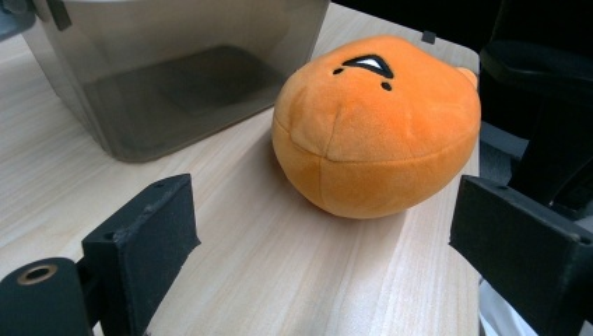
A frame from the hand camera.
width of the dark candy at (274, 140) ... not visible
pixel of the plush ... (376, 126)
